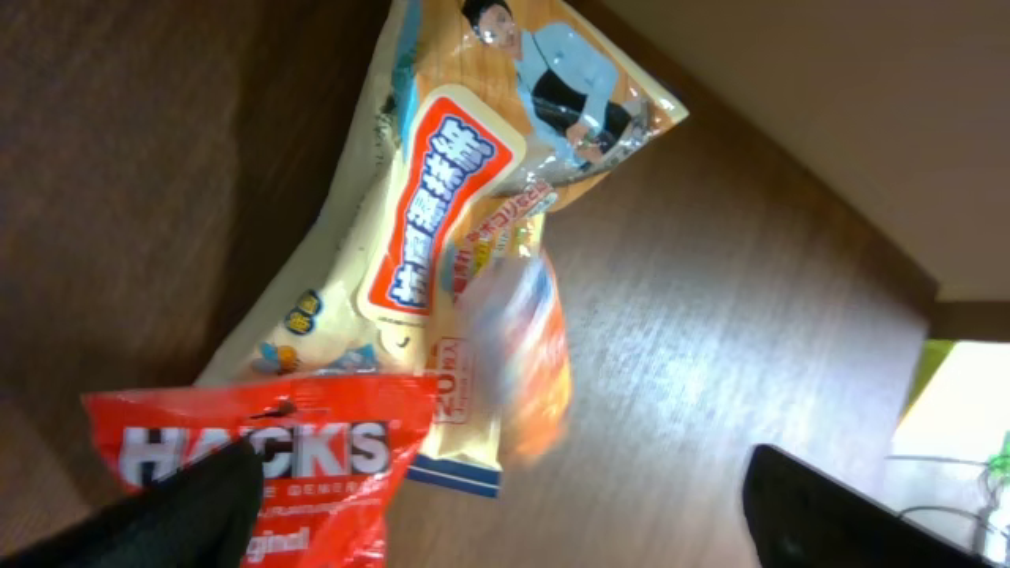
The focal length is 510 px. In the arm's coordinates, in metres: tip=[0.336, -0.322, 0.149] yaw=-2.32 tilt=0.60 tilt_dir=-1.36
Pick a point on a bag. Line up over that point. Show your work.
Bag: at (335, 428)
Spot straight below the gripper: (396, 386)
Gap right in the picture ~ -0.022 m
Gap up in the picture ~ -0.014 m
Picture right, in the arm's axes = (cos(yaw), sin(yaw)) = (cos(-2.32), sin(-2.32)) = (-0.681, -0.732)
Picture up, in the arm's axes = (-sin(yaw), cos(yaw)) = (0.732, -0.681)
Move = gap right * picture right + gap up * picture up = -0.022 * (-0.681, -0.732) + (-0.014) * (0.732, -0.681) = (0.005, 0.026) m
Goal = tip + move = (0.336, -0.322) + (0.005, 0.026) = (0.341, -0.296) m
Distance to move = sqrt(0.005**2 + 0.026**2) = 0.026 m
Lined up before moving (within 0.02 m)? 0.026 >= 0.02, so no
